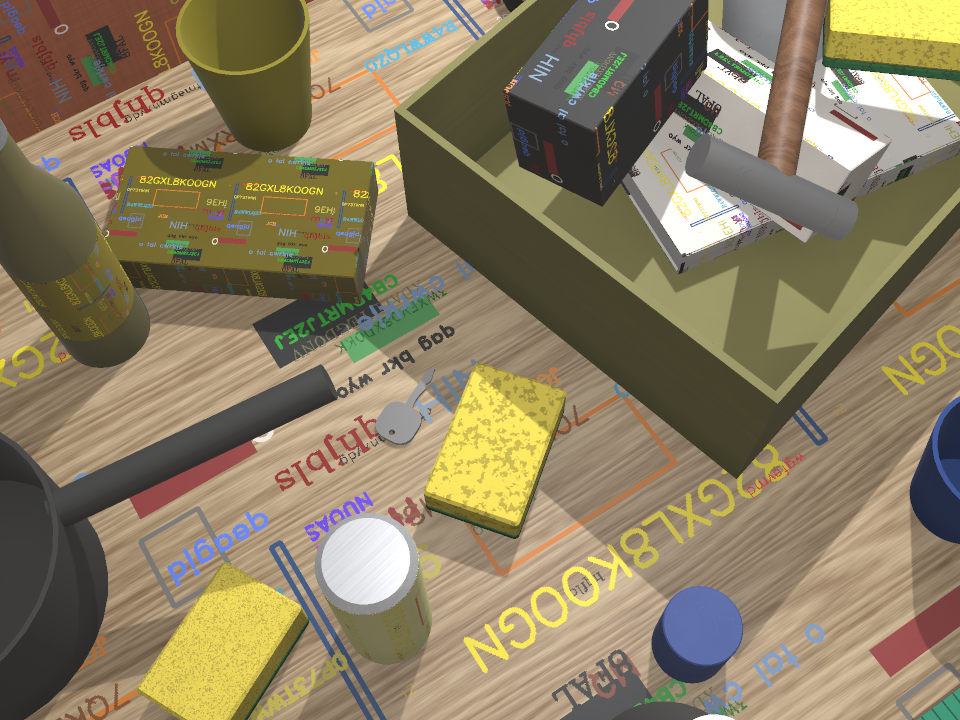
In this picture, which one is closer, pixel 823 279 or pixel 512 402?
pixel 512 402

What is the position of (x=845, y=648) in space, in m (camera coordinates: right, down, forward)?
(0.220, 0.174, 0.675)

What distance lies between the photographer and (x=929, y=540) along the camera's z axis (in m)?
0.70

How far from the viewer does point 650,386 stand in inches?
28.36

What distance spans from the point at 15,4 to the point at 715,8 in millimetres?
560

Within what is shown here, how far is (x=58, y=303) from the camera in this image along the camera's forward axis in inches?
27.00

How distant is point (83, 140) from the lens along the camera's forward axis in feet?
2.80

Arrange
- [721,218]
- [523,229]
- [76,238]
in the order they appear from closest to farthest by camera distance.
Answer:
[76,238], [523,229], [721,218]

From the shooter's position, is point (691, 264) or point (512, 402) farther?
point (691, 264)

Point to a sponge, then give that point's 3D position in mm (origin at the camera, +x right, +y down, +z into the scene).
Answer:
(225,649), at (-147, 167, 646)

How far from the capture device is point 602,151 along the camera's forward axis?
2.240 ft

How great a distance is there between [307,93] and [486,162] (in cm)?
14.0

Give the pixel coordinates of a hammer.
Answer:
[780, 139]

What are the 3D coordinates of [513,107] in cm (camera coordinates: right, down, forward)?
(2.1, -15.6, 69.2)

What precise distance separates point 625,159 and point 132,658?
1.432 feet

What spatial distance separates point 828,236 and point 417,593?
1.123 feet

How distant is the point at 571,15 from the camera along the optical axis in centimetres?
70.1

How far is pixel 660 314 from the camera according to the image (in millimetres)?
642

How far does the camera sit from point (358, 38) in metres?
0.89
